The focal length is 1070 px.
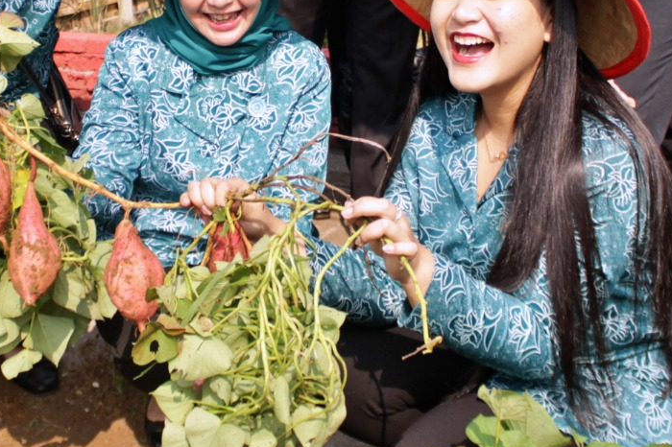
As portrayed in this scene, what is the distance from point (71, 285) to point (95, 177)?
36 cm

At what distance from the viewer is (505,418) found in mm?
1786

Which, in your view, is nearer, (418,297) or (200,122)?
(418,297)

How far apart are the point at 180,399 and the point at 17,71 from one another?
115 cm

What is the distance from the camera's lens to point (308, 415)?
66.8 inches

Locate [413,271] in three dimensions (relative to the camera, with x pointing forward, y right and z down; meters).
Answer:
(1.79, 0.12, 0.08)

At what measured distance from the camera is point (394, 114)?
3.45 metres

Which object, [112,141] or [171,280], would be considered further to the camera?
[112,141]

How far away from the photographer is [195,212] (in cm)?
204

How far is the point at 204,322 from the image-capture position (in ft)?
5.80

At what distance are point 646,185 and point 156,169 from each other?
3.58 feet

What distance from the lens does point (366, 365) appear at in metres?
2.24

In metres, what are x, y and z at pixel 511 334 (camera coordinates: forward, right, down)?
(1.88, 0.29, 0.18)

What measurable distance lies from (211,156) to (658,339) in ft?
3.36

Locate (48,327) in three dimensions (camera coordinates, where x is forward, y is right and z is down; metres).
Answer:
(2.08, -0.56, 0.20)

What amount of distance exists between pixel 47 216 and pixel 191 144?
0.52m

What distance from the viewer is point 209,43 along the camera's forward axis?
244cm

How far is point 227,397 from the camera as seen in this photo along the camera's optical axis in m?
1.74

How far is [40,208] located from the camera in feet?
6.47

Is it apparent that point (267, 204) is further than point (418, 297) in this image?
Yes

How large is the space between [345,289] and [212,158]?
1.71ft
